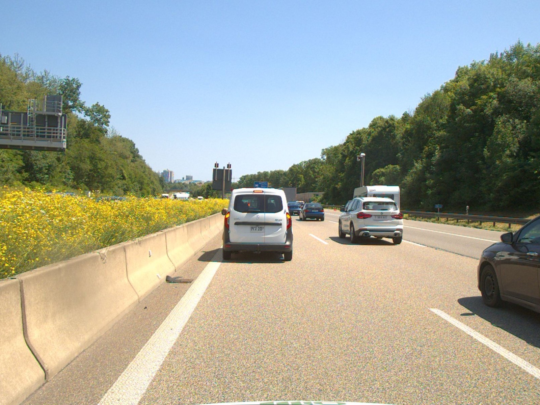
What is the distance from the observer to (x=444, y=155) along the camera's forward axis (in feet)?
196

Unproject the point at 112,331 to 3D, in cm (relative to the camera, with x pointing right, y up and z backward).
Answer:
(-178, -139, -619)

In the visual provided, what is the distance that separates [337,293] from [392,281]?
192 centimetres

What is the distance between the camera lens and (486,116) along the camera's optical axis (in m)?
55.1

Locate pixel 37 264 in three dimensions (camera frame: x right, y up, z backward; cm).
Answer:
(-214, -54, -504)

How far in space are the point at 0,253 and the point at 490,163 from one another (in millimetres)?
53754

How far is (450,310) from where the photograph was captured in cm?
773

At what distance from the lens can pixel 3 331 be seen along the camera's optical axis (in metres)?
4.06

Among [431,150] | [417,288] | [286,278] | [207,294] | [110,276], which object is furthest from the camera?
[431,150]

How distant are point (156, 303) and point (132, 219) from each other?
1737mm

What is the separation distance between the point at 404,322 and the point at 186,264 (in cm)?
683

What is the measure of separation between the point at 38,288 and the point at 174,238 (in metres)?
7.75

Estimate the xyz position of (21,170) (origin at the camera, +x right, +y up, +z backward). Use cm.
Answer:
(-3571, 443, -7852)

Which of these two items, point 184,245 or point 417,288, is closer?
point 417,288

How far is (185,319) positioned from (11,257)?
2.85m

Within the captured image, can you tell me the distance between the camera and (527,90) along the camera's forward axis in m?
49.6

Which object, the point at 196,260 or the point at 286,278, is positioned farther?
the point at 196,260

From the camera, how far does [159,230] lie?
11.3 meters

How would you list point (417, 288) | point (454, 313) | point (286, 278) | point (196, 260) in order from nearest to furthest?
point (454, 313) → point (417, 288) → point (286, 278) → point (196, 260)

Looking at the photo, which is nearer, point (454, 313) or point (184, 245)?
point (454, 313)

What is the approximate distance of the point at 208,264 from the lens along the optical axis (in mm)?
12897

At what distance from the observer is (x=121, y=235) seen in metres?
8.41

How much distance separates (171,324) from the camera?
21.9 ft
